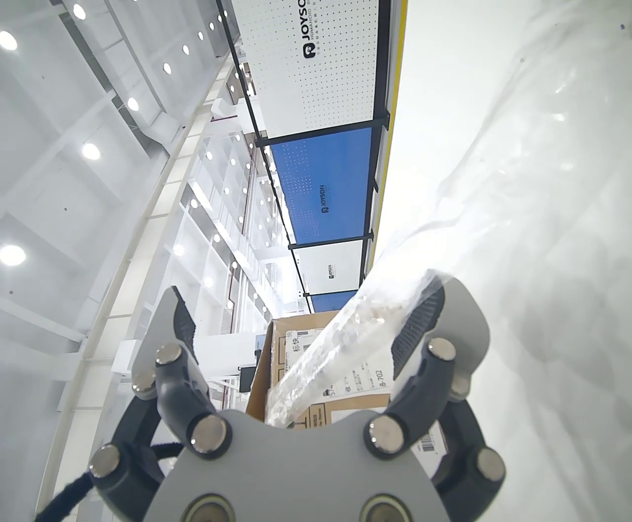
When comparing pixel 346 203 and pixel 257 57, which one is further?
pixel 346 203

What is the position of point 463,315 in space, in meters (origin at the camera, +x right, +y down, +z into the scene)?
(0.051, 0.018, 0.079)

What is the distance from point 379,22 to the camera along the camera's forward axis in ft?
4.943

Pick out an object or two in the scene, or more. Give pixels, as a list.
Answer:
- clear tape strip (341, 330)

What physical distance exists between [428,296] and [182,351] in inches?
3.50

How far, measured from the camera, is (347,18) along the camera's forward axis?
1.481m

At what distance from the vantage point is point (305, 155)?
2.016m

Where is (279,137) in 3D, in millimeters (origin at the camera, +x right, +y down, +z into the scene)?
(-253, -997, 1909)

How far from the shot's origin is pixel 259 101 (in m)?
1.790

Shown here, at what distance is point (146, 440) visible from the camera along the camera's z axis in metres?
0.071

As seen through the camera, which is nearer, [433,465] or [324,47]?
[433,465]

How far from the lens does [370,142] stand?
6.579 feet

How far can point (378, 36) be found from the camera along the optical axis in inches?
61.52

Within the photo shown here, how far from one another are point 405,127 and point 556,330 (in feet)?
0.613

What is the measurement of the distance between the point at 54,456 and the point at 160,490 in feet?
15.033

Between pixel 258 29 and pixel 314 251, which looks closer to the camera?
pixel 258 29

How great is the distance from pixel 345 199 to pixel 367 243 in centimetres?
65.4

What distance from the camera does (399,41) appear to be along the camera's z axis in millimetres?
1528
